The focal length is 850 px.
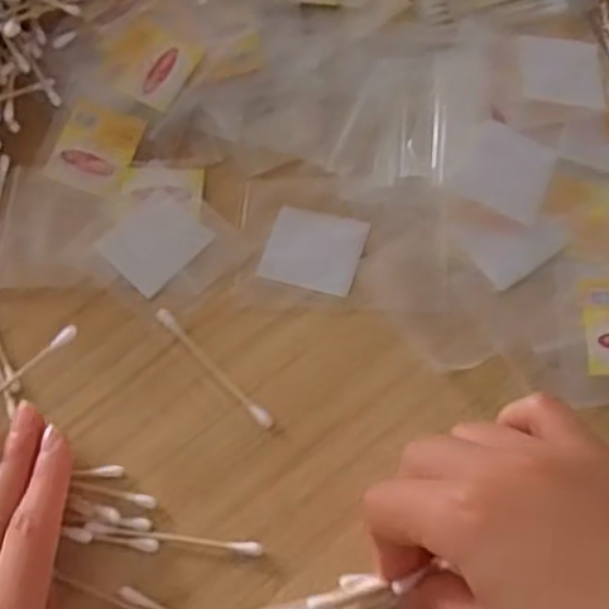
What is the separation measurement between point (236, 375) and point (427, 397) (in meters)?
0.078

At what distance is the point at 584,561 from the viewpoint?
0.227m

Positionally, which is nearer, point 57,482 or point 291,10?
point 57,482

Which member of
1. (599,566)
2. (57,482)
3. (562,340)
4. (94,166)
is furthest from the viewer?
(94,166)

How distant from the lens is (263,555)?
31.6cm

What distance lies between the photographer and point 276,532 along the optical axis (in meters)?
0.320

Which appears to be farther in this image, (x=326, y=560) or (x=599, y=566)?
(x=326, y=560)

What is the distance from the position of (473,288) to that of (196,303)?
0.385 ft

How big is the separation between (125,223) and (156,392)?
0.266 ft

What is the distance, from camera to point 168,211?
38.1 cm

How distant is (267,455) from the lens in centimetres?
33.3

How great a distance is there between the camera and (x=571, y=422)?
11.40 inches

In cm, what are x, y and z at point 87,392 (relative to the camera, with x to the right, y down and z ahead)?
(-8.8, 3.5, 34.6)

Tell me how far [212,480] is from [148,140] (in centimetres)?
16.2

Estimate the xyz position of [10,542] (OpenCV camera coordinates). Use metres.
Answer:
(-0.101, 0.082, 0.295)

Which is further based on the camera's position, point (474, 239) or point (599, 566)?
point (474, 239)

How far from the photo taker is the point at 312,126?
15.60 inches

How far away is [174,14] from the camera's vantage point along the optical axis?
41.8cm

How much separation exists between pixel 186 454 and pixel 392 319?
101 mm

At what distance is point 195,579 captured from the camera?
1.029 ft

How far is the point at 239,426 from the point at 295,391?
0.087 ft

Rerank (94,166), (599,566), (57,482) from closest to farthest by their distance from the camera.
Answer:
(599,566)
(57,482)
(94,166)

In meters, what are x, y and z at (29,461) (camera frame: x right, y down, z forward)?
(-0.102, 0.059, 0.319)
